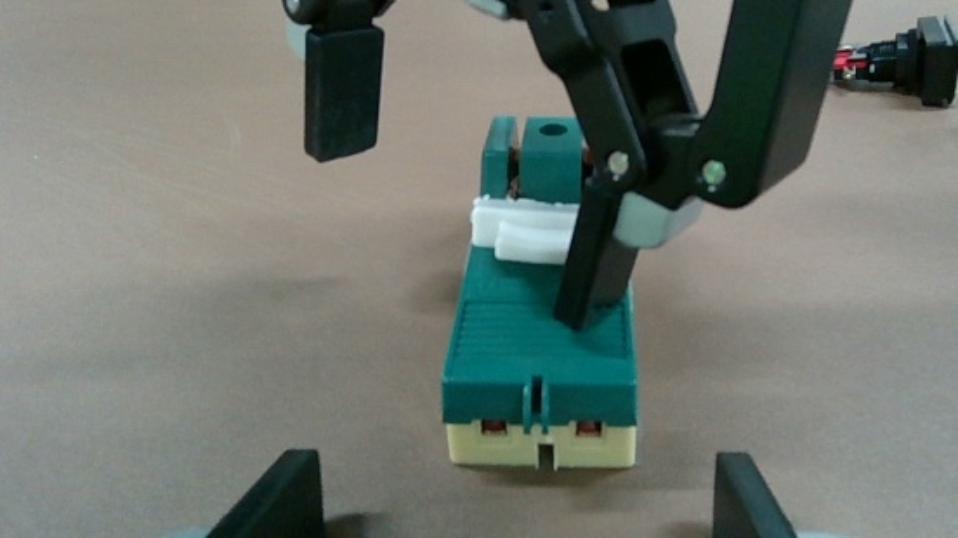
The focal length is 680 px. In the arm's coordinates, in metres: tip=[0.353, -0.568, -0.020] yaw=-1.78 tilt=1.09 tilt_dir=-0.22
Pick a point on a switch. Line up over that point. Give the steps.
Switch: pixel (542, 356)
Spot straight below the gripper: (518, 494)
Error right in the picture ~ 0.007 m
Error up in the picture ~ 0.007 m
Picture right, in the arm's axes = (cos(yaw), sin(yaw)) = (cos(-1.78), sin(-1.78)) = (-0.208, -0.978)
Picture up, in the arm's axes = (-sin(yaw), cos(yaw)) = (0.978, -0.208)
Move = error right * picture right + error up * picture up = 0.007 * (-0.208, -0.978) + 0.007 * (0.978, -0.208) = (0.005, -0.008) m
Goal = tip + move = (0.353, -0.568) + (0.005, -0.008) = (0.358, -0.576) m
Distance to move = sqrt(0.005**2 + (-0.008)**2) = 0.009 m
Already lined up (within 0.02 m)? 0.009 < 0.02, so yes
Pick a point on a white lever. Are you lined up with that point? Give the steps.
White lever: pixel (523, 231)
Spot straight below the gripper: (518, 494)
Error right in the picture ~ 0.002 m
Error up in the picture ~ 0.033 m
Picture right, in the arm's axes = (cos(yaw), sin(yaw)) = (cos(-1.78), sin(-1.78)) = (-0.208, -0.978)
Picture up, in the arm's axes = (-sin(yaw), cos(yaw)) = (0.978, -0.208)
Move = error right * picture right + error up * picture up = 0.002 * (-0.208, -0.978) + 0.033 * (0.978, -0.208) = (0.032, -0.009) m
Goal = tip + move = (0.353, -0.568) + (0.032, -0.009) = (0.385, -0.577) m
Distance to move = sqrt(0.032**2 + (-0.009)**2) = 0.033 m
Lined up (within 0.02 m)? 0.033 >= 0.02, so no
